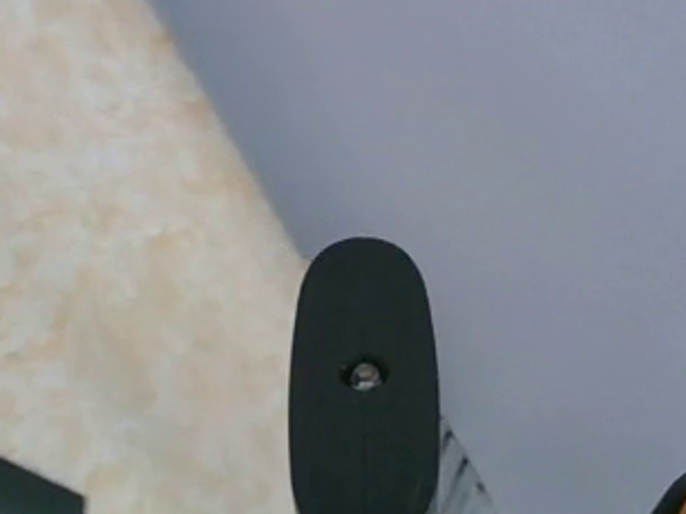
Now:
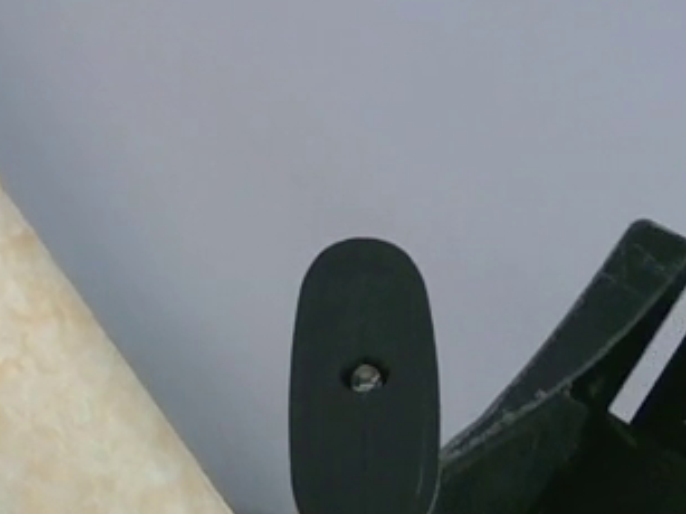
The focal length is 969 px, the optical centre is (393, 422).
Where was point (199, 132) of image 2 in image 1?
[383, 0]
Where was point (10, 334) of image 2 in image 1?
[182, 203]
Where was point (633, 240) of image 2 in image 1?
moved
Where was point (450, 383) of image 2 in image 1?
[624, 285]
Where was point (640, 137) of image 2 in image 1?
out of view
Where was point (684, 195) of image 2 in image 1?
out of view
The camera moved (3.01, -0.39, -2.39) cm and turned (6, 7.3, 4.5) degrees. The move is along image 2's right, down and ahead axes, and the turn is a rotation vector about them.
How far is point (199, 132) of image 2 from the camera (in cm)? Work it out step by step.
Match in image 1: (383, 0)
Lens distortion: small
Without the rotation = (383, 0) rotated by (-6, -7.3, -4.5) degrees = (233, 119)
Parallax in x = 233 - 199 = 34 px
Pixels from centre = 233 - 393 = -160 px
Depth = (focal length × move right - pixels from centre × move ahead) / parallax = (969 × 3.01 - (-160) × (-2.39)) / 34 = (2916.69 - 382.4) / 34 = 2534.29 / 34 = 74.5 cm
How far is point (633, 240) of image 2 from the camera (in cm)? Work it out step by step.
Match in image 1: it moved, so can't triangulate
Estimated depth ≈ 26.1 cm
